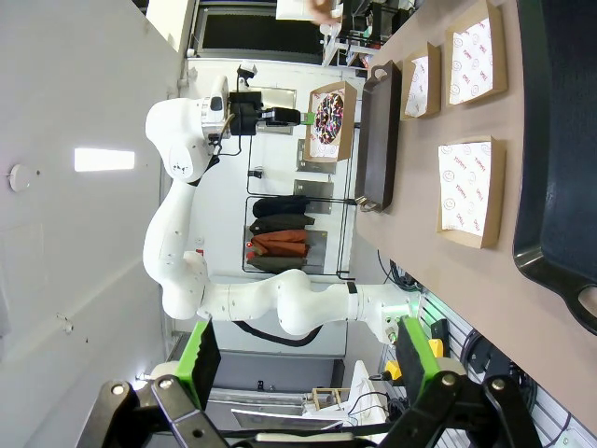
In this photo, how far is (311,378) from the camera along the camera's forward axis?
459.1 centimetres

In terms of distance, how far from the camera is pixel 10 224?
1.442 metres

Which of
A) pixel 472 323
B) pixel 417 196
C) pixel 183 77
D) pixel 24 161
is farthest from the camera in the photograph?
pixel 183 77

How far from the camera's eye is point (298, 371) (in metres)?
4.568

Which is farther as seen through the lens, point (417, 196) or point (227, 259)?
point (227, 259)

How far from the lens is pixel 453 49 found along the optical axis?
0.457 metres

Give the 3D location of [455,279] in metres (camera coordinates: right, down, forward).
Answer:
(0.246, 0.076, 0.491)

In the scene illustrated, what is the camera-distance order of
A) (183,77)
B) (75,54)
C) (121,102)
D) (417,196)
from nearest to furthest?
(417,196), (75,54), (121,102), (183,77)

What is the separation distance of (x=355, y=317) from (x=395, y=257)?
11.21 inches

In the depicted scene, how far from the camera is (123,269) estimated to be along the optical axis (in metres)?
3.086

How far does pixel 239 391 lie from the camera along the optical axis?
447.3 centimetres

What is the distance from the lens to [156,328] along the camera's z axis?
13.199ft

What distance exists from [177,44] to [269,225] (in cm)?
270.9

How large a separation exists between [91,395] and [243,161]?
3329 mm

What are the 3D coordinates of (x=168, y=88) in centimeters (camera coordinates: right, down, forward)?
(-165.8, -180.5, 377.5)

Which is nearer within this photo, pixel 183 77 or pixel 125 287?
pixel 125 287

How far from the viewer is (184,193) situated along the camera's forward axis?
71.1cm

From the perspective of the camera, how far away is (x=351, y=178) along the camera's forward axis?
4452mm

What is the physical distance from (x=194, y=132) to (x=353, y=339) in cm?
407.5

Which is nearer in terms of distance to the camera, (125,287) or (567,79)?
(567,79)

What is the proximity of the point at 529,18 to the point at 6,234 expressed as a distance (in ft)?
7.456

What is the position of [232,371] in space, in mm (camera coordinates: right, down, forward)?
(-965, 2014, 4506)

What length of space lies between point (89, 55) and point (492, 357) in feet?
9.601
